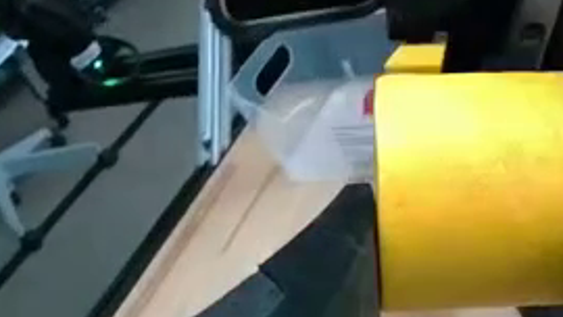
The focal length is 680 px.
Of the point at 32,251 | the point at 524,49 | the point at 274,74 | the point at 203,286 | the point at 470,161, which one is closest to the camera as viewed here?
the point at 470,161

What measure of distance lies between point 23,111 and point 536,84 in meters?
3.211

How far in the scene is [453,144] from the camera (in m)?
0.089

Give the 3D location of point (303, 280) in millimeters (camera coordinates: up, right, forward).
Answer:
(-13, 3, 75)

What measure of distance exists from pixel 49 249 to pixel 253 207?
74.17 inches

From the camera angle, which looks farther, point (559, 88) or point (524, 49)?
point (524, 49)

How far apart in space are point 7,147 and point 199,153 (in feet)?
8.024

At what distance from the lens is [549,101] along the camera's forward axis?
0.091 meters

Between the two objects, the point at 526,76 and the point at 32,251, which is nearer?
the point at 526,76

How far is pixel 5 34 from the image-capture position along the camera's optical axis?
2.386 feet

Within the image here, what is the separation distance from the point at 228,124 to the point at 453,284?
1.631 feet

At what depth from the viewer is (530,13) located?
0.148 metres

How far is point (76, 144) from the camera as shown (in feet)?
8.644

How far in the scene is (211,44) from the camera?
58.2cm

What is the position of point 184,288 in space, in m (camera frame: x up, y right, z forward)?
(-0.082, -0.058, 0.461)

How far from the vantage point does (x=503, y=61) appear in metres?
0.158

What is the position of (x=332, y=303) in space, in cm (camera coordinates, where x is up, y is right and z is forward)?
(-1.5, 0.5, 7.0)

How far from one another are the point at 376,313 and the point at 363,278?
1.3cm

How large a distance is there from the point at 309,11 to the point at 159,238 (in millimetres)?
378

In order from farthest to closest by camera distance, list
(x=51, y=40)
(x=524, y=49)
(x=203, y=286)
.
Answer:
(x=51, y=40) > (x=203, y=286) > (x=524, y=49)

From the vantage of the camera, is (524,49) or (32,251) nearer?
(524,49)

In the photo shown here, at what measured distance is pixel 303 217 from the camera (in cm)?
46.4

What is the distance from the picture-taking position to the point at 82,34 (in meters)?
0.743
